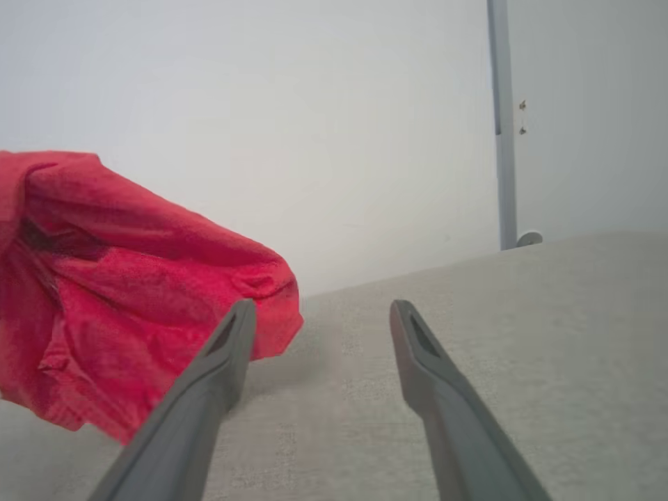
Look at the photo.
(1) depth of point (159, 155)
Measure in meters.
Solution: 0.479
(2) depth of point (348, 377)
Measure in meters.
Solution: 0.267
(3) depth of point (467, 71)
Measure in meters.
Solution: 0.466
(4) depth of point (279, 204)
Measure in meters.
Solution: 0.526
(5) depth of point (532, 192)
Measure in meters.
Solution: 0.542
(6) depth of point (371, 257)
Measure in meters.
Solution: 0.576
